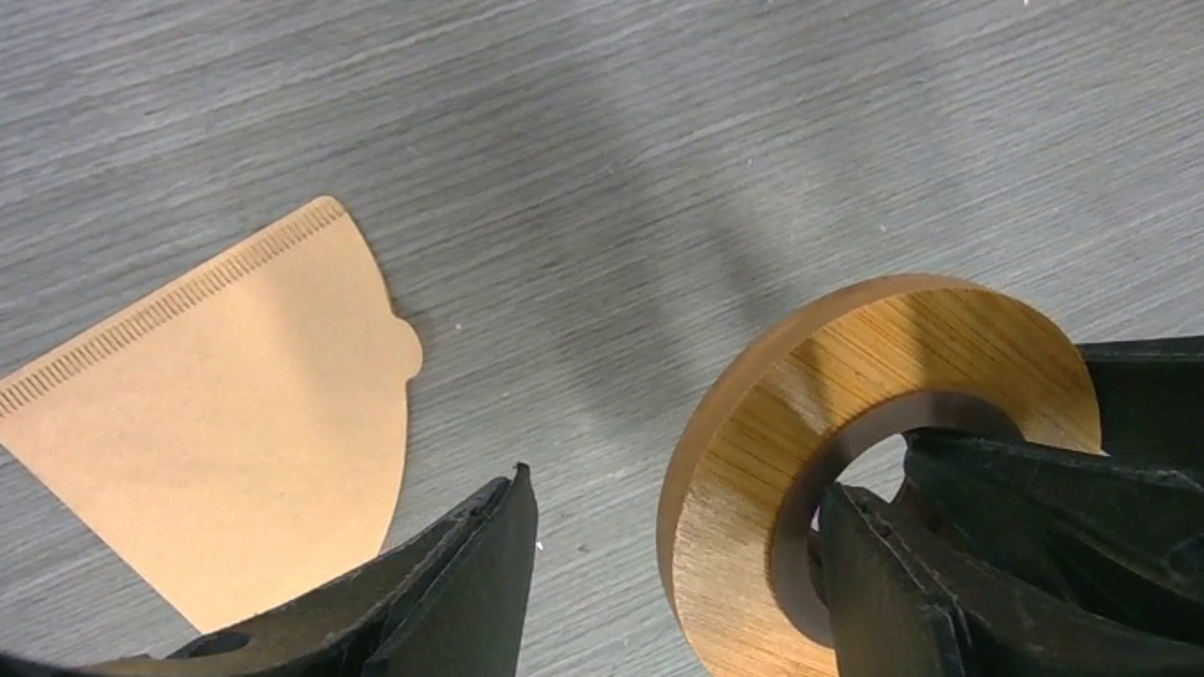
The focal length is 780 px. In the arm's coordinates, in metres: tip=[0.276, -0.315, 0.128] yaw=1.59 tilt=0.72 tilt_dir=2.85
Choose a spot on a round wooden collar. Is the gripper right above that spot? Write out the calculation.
Round wooden collar: pixel (911, 352)
Spot straight below the gripper: (680, 499)
Error right in the image ≈ 0.041 m
Error up in the image ≈ 0.028 m
Image right, in the arm's axes = (cos(yaw), sin(yaw)) = (cos(1.59), sin(1.59)) = (-0.019, 1.000)
Image up, in the arm's axes = (-sin(yaw), cos(yaw)) = (-1.000, -0.019)
Move = error right · image right + error up · image up = 0.041 · (-0.019, 1.000) + 0.028 · (-1.000, -0.019) = (-0.029, 0.040) m
Goal = tip + move = (0.276, -0.315) + (-0.029, 0.040) = (0.247, -0.275) m
Distance to move = √((-0.029)² + 0.040²) = 0.049 m
Lined up (within 0.02 m)? 0.049 ≥ 0.02, so no
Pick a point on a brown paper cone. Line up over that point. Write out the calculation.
Brown paper cone: pixel (207, 421)
Spot straight below the gripper: (680, 499)
Error right in the image ≈ -0.115 m
Error up in the image ≈ -0.002 m
Image right, in the arm's axes = (cos(yaw), sin(yaw)) = (cos(1.59), sin(1.59)) = (-0.019, 1.000)
Image up, in the arm's axes = (-sin(yaw), cos(yaw)) = (-1.000, -0.019)
Move = error right · image right + error up · image up = -0.115 · (-0.019, 1.000) + (-0.002) · (-1.000, -0.019) = (0.004, -0.115) m
Goal = tip + move = (0.276, -0.315) + (0.004, -0.115) = (0.280, -0.430) m
Distance to move = √(0.004² + (-0.115)²) = 0.115 m
Already lined up (within 0.02 m)? 0.115 ≥ 0.02, so no
